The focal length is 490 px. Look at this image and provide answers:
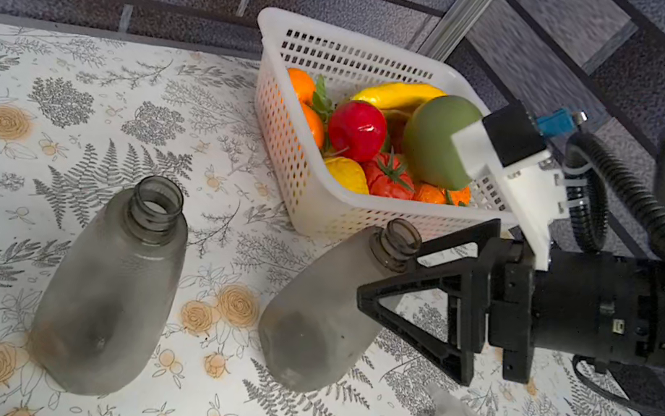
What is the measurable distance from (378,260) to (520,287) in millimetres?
88

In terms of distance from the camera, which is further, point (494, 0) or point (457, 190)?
point (494, 0)

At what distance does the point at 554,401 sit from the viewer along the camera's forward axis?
579 millimetres

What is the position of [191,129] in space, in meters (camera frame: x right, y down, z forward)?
(-0.154, -0.079, 0.507)

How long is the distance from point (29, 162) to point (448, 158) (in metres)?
0.410

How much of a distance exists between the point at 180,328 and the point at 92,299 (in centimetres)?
12.9

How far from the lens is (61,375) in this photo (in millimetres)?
287

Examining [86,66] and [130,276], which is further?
[86,66]

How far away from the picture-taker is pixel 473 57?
0.877m

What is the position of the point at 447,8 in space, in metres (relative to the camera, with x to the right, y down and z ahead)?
(0.190, -0.321, 0.863)

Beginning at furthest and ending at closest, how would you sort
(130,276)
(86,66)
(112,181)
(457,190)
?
(457,190)
(86,66)
(112,181)
(130,276)

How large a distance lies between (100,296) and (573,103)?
28.48 inches

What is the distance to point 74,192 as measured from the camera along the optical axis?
383 mm

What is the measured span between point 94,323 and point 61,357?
48 mm

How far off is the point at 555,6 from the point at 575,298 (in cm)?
62.4

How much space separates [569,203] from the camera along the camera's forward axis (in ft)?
0.913

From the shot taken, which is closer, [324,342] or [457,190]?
[324,342]

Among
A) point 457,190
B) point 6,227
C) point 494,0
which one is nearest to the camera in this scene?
point 6,227

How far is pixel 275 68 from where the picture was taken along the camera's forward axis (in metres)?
0.470

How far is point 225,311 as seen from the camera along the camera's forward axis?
0.403 metres

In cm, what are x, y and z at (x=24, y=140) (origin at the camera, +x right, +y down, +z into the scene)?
(-26.5, -5.4, 38.4)

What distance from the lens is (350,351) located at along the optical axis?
1.204 feet

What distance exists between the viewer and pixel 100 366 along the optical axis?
274 mm
